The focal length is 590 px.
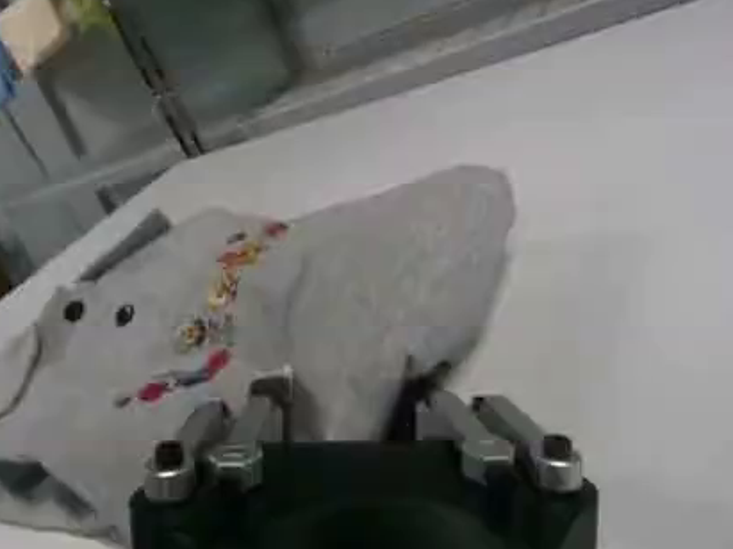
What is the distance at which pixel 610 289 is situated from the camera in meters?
0.268

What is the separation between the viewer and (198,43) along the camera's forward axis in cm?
124.0

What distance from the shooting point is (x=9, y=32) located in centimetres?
131.9

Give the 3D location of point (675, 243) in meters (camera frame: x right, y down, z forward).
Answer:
(0.140, -0.014, 0.276)

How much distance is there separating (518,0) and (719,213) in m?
0.826

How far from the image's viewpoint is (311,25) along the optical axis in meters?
1.407

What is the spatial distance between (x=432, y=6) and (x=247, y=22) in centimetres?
40.7

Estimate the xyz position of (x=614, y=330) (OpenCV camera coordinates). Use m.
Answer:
(0.101, 0.023, 0.248)

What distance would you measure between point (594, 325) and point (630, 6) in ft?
2.347

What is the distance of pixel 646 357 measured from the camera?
230mm

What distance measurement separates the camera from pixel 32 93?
1944mm

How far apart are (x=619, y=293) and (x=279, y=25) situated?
128.5 centimetres

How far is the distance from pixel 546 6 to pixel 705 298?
0.777 meters

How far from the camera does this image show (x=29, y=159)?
2.183 m

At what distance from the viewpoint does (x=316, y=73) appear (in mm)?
1189

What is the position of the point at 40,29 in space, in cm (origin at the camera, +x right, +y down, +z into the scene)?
(-73.3, -55.0, 126.5)

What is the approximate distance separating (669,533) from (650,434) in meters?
0.036

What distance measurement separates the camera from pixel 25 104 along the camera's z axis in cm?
198.9
